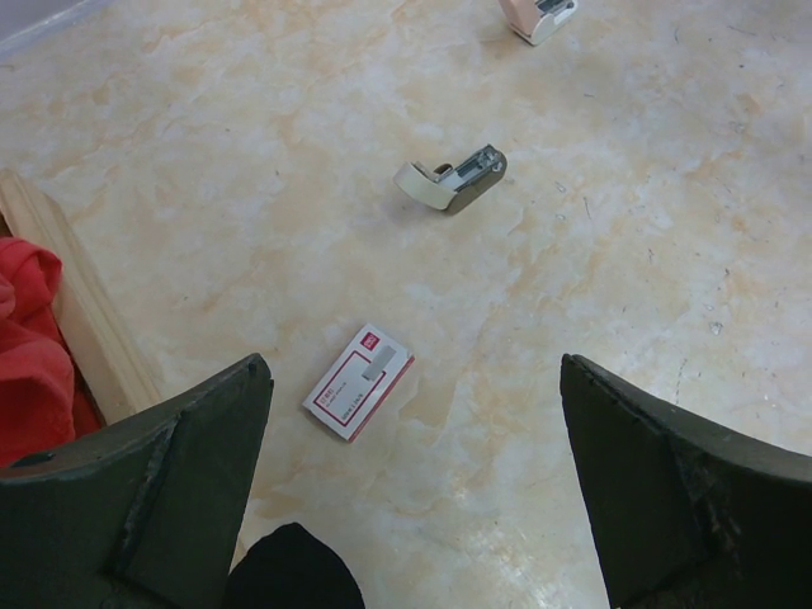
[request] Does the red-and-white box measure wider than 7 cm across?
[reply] No
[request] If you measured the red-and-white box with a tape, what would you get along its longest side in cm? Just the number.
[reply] 6.8
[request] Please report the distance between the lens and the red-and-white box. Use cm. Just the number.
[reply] 31.9
